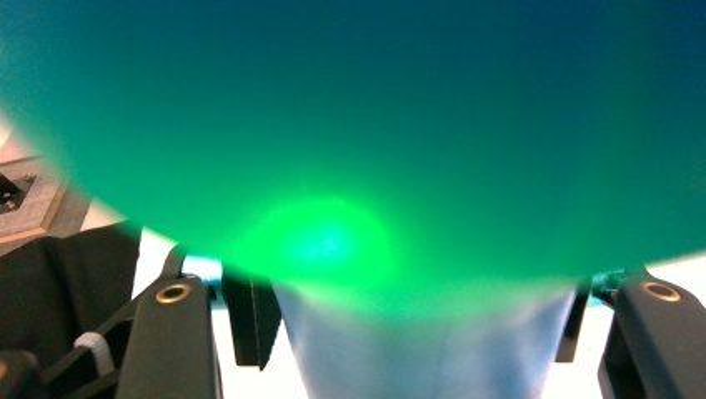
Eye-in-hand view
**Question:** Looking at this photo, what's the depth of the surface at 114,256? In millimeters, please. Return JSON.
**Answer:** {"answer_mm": 295}

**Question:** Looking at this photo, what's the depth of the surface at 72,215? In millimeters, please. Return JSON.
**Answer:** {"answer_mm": 1268}

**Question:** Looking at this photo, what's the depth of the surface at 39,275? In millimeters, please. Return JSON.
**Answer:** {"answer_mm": 267}

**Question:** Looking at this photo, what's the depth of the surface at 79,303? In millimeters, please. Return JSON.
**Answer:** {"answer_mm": 257}

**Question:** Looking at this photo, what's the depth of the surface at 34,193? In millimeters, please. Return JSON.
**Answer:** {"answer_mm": 1346}

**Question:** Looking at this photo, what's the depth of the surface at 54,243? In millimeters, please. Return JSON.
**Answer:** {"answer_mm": 305}

